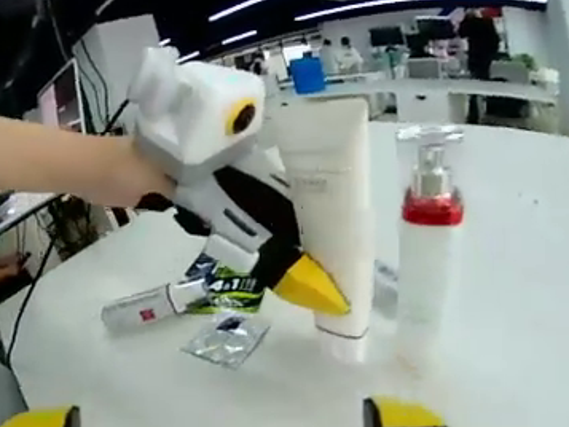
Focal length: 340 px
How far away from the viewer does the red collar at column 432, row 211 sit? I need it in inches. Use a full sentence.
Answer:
Seen from the camera, the red collar at column 432, row 211 lies at a depth of 6.7 in.
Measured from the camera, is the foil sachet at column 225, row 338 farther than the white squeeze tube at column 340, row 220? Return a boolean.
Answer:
true
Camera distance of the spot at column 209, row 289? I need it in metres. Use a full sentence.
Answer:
The distance from the camera to the spot at column 209, row 289 is 0.360 m.
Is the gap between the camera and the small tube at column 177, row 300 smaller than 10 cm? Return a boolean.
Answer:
false
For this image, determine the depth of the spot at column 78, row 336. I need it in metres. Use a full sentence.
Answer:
The spot at column 78, row 336 sits 0.314 m from the camera.
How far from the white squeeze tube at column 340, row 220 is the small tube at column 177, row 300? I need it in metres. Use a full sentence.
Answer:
The white squeeze tube at column 340, row 220 lies at a distance from the small tube at column 177, row 300 of about 0.212 m.
